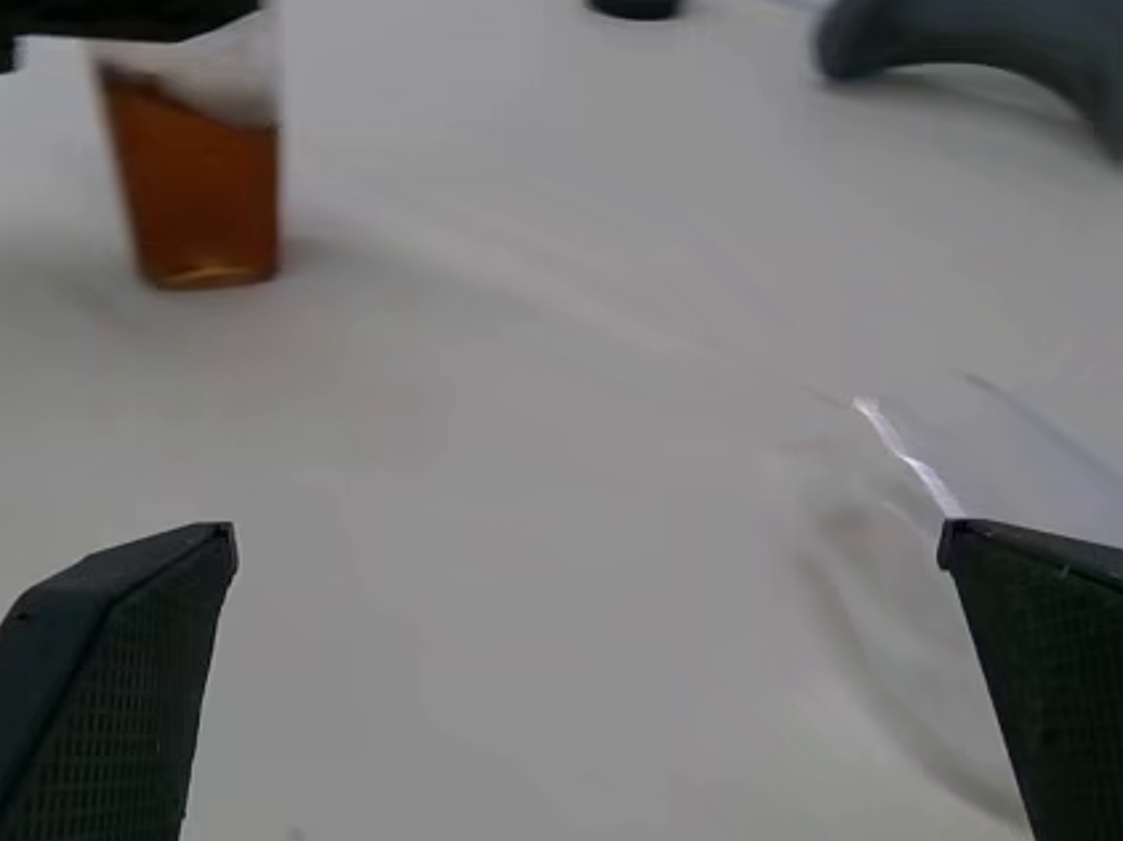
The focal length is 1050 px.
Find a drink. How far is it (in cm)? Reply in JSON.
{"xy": [198, 176], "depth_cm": 35.5}
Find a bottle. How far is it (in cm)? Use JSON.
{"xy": [192, 110], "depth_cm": 33.5}
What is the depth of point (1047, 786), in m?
0.084
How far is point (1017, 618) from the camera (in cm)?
9.0
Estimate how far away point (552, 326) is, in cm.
37.6
